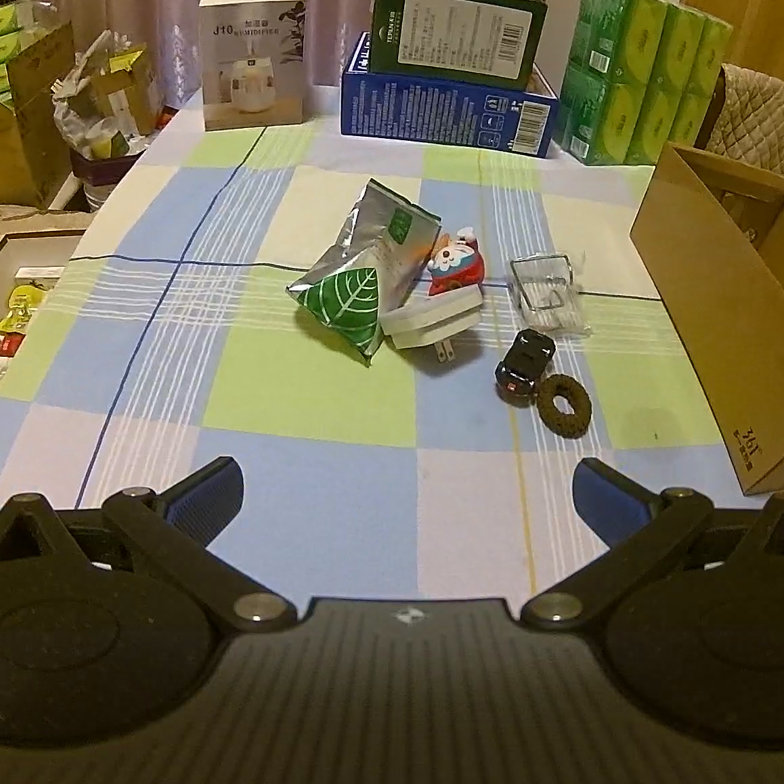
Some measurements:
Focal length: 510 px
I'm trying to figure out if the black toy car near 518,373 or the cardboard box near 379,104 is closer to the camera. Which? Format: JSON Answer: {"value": "black toy car"}
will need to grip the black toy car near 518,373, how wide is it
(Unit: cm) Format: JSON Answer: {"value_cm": 3.1}
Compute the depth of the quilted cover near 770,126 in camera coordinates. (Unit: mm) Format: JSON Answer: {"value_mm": 708}
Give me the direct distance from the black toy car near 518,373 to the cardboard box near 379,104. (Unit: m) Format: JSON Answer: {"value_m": 0.415}
